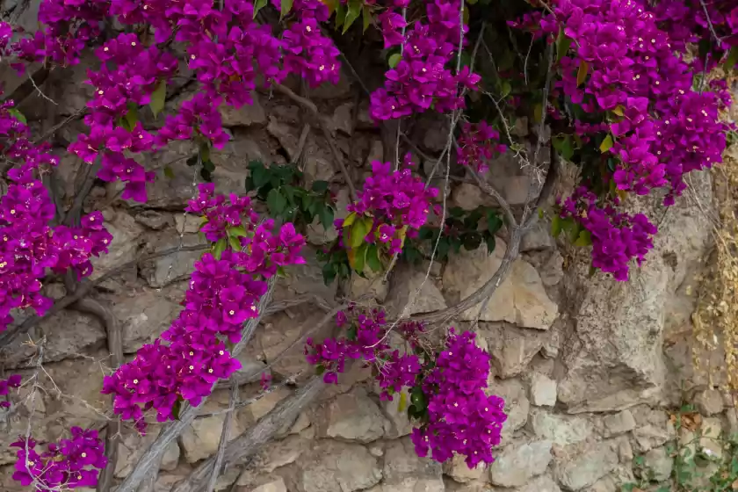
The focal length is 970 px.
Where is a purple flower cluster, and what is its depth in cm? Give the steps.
Location: (206, 313)
Edges: (136, 425), (268, 220)
Span in pixels = √((268 − 136)² + (425 − 220)²) = 244 px
Actual span ≈ 43.0 cm
Depth = focal length × actual span ÷ span in pixels = 970 × 43.0 ÷ 244 = 170.9 cm
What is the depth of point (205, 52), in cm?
171.0
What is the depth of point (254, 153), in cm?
217.0
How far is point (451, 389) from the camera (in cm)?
203.8
